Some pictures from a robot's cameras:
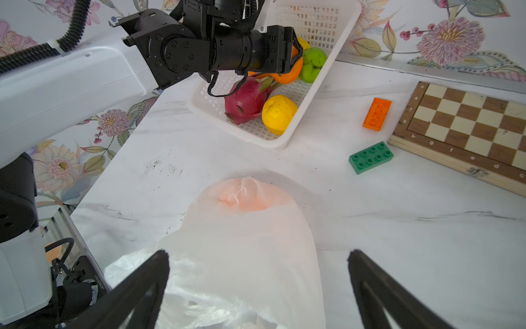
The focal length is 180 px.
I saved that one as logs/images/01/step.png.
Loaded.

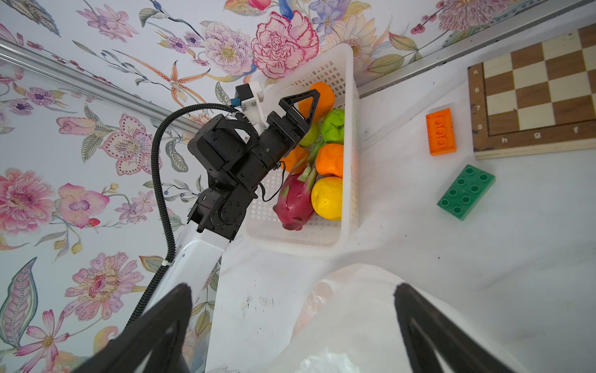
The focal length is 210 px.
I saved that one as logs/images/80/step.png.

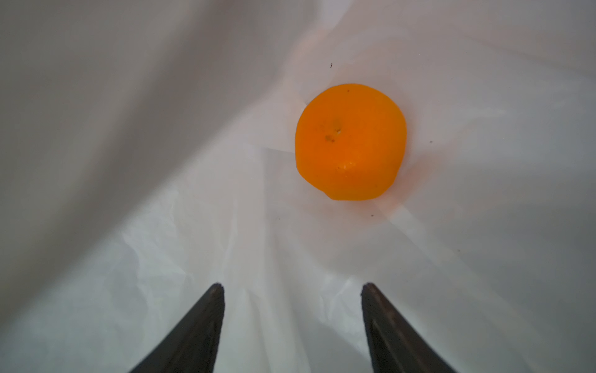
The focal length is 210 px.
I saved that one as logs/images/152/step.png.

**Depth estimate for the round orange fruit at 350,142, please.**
122 mm

